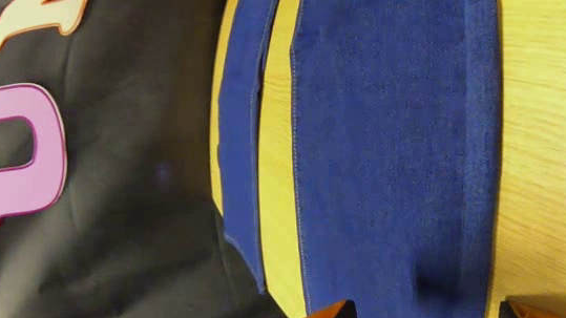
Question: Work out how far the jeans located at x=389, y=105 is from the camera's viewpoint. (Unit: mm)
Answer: The camera is separated from the jeans located at x=389, y=105 by 158 mm.

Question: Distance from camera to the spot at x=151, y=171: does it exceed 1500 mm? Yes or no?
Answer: No.

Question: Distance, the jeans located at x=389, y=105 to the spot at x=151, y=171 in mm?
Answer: From the jeans located at x=389, y=105 to the spot at x=151, y=171 it is 769 mm.

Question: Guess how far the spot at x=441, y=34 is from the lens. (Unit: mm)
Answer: The camera sees the spot at x=441, y=34 at a depth of 123 mm.

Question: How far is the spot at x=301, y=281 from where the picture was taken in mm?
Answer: The estimated depth of the spot at x=301, y=281 from the camera is 297 mm.

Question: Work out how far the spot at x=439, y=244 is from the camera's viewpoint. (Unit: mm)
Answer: The z-distance from the camera to the spot at x=439, y=244 is 131 mm.

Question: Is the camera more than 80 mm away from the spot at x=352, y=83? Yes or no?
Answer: Yes.

